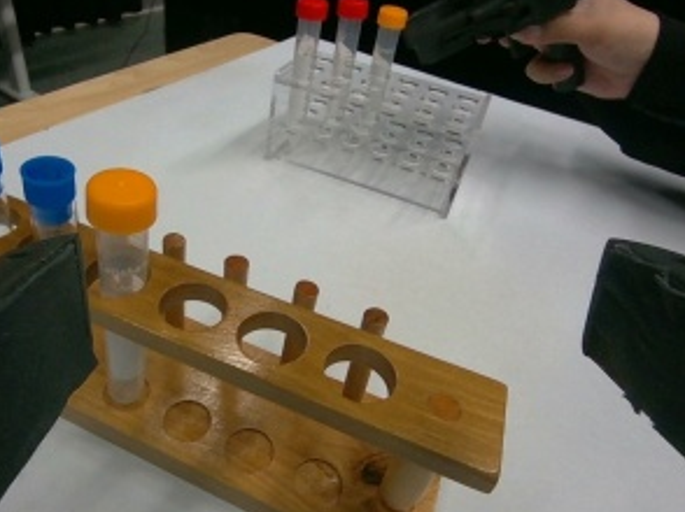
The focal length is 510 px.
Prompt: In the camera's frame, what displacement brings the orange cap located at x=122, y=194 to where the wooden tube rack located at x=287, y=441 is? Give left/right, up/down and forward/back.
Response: 4.9 cm to the right, then 9.9 cm down, then 6.2 cm forward.

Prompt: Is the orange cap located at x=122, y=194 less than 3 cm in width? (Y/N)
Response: Y.

